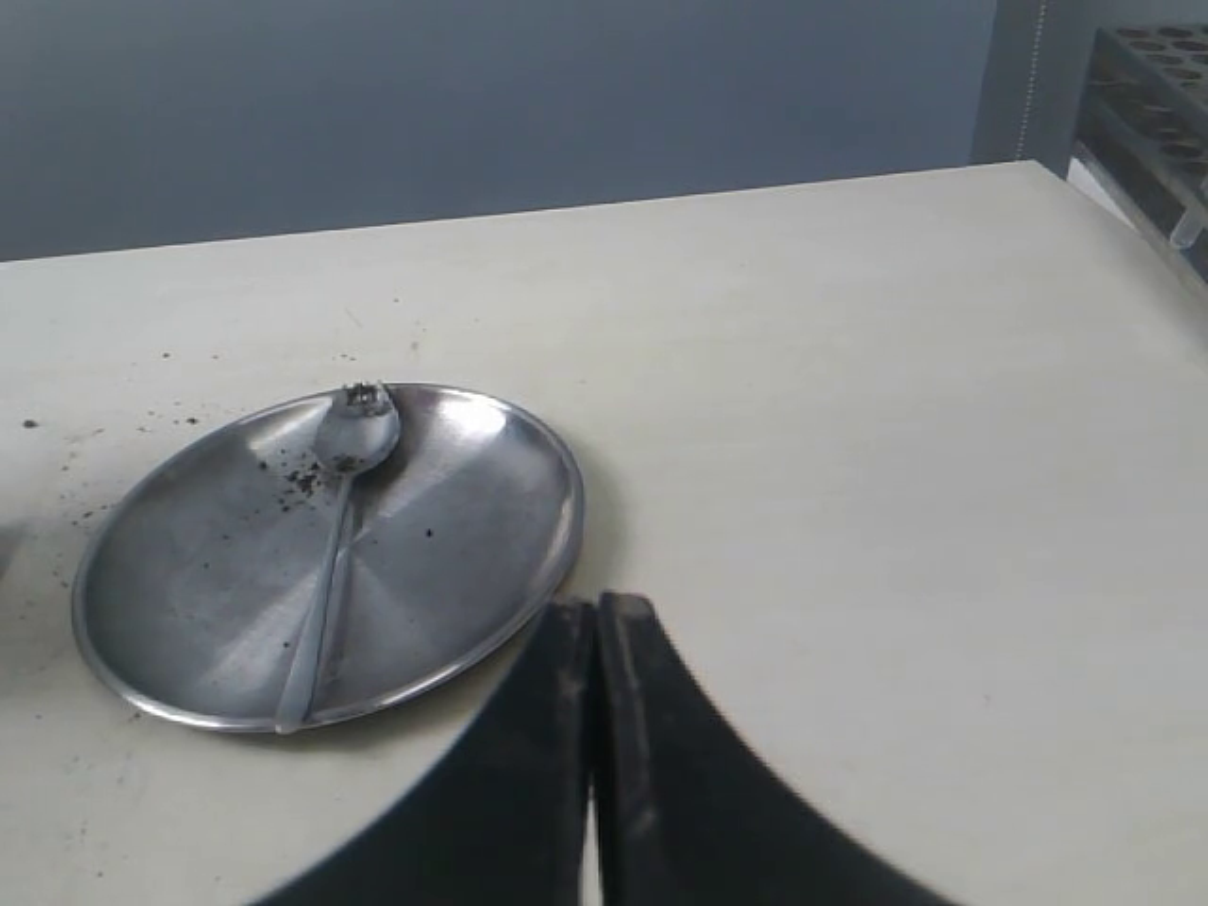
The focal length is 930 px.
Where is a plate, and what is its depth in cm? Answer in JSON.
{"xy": [472, 510], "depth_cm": 41.0}
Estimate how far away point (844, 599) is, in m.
0.36
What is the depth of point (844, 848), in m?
0.07
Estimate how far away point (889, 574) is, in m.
0.37
